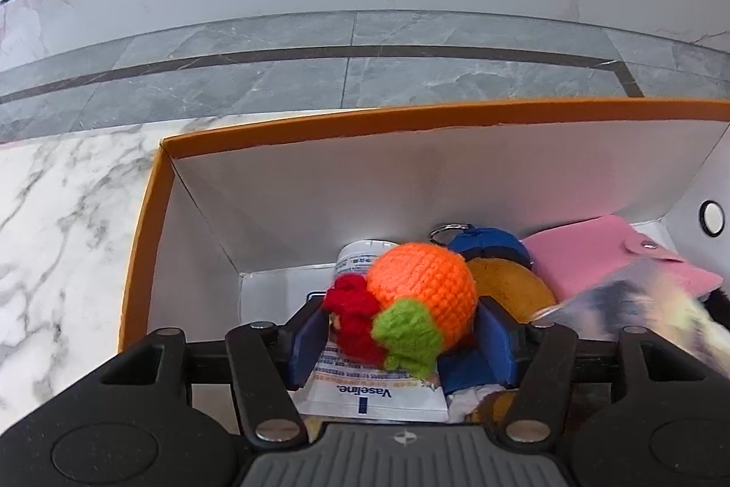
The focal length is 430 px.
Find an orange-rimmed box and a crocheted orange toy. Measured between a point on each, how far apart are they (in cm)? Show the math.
Orange-rimmed box: pixel (238, 201), depth ≈ 18.2 cm
Crocheted orange toy: pixel (422, 286), depth ≈ 12.6 cm
Gap across the image ≈ 8.4 cm
Depth gap = 18.2 - 12.6 = 5.6 cm
Straight-line distance = √(gap across the image² + depth gap²) = √(8.4² + 5.6²) = 10.1 cm
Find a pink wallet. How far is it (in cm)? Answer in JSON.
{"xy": [571, 257], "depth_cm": 20.9}
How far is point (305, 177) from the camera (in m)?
0.176
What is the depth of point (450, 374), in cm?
14.2
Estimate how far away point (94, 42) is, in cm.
115.3
